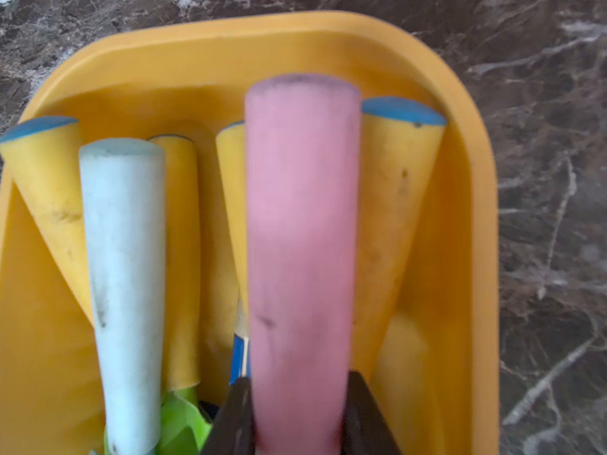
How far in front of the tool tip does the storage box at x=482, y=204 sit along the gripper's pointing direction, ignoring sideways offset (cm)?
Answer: 1.5 cm
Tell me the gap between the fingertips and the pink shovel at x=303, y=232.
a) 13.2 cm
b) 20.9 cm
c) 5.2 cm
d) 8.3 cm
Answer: c)
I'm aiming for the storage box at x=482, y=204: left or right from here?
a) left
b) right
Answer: b)
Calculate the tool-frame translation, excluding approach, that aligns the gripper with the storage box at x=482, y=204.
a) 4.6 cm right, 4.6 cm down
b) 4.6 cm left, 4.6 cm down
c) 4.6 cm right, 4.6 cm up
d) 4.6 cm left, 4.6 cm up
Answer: c)
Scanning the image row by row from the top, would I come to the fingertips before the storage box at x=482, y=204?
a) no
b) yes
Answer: a)
